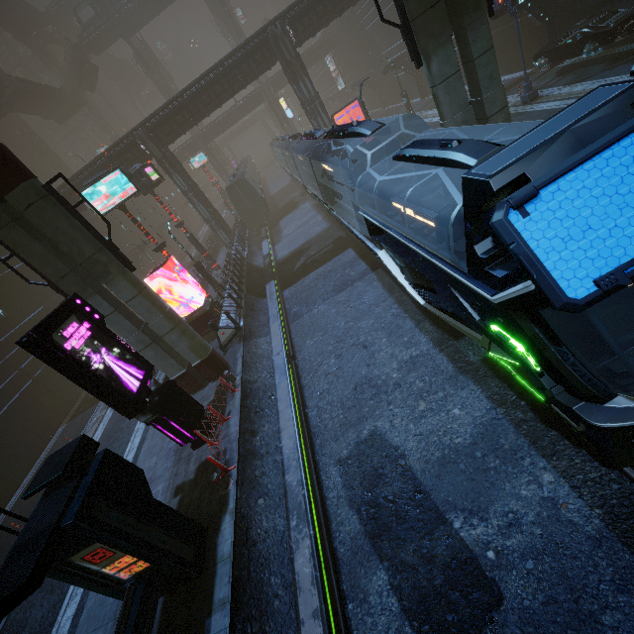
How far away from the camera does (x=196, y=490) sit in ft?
31.3

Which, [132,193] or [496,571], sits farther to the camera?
[132,193]

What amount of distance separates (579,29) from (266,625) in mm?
27312

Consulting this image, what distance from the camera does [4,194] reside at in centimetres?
931

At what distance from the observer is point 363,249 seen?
18219 millimetres

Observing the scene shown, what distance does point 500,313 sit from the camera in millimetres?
4469

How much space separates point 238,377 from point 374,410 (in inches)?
238

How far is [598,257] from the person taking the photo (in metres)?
3.11

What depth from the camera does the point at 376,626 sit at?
19.6 feet

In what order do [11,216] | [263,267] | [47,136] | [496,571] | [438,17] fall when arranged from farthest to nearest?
[47,136] > [263,267] > [11,216] > [438,17] > [496,571]

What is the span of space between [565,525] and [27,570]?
912cm

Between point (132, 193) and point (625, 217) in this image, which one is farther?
point (132, 193)

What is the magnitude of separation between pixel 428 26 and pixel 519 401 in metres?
10.7

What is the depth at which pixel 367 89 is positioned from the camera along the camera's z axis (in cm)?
4909

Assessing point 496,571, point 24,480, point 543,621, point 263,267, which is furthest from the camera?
point 263,267

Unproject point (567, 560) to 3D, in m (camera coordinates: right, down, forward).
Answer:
(4.18, 4.06, 5.30)

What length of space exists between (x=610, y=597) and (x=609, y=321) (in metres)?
4.18

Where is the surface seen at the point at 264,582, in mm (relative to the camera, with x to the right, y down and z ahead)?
(-1200, 6024, 7180)

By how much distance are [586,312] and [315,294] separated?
14.2 meters

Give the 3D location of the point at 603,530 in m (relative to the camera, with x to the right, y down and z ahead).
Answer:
(4.81, 3.58, 5.32)

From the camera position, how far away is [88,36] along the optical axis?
154 feet

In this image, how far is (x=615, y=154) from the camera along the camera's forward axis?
124 inches

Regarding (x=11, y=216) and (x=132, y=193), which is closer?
(x=11, y=216)
